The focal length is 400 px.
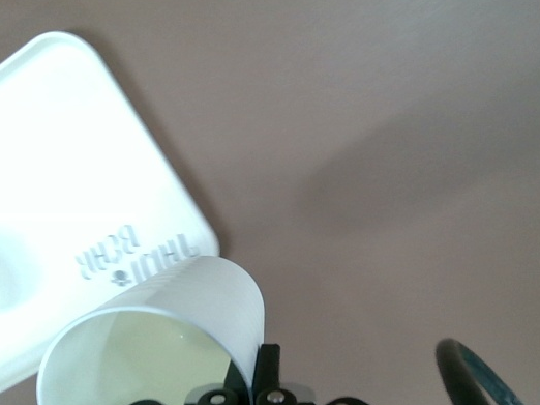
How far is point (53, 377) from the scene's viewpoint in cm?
13.6

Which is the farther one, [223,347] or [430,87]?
[430,87]

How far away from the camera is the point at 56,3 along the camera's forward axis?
0.302 m

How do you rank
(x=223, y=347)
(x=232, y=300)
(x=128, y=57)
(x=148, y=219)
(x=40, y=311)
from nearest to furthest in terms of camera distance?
(x=223, y=347) < (x=232, y=300) < (x=128, y=57) < (x=148, y=219) < (x=40, y=311)

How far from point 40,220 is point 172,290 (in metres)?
0.251

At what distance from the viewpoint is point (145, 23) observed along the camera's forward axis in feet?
0.982

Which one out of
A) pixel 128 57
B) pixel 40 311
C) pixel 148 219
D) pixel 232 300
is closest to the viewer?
pixel 232 300

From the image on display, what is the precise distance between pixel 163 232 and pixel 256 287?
147mm

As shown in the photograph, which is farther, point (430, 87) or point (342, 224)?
point (342, 224)

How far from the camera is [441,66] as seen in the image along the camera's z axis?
28.6cm

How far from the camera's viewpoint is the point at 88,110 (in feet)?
1.029

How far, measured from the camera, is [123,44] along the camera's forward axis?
30.4 centimetres

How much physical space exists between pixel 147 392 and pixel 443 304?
250 mm

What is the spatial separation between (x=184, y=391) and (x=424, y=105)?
0.246 meters

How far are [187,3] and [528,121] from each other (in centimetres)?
26.2

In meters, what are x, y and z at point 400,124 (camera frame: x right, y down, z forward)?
(0.098, -0.058, 0.297)

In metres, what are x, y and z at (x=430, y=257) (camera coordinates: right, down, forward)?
(0.130, 0.044, 0.317)

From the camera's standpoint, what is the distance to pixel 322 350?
1.134 ft

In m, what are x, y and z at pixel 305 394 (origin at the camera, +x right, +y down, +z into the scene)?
(0.031, 0.167, 0.341)

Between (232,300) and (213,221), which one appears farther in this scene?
(213,221)

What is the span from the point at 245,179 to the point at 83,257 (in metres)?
0.157

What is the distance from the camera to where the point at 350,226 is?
0.318 meters

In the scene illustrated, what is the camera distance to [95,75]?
307 millimetres
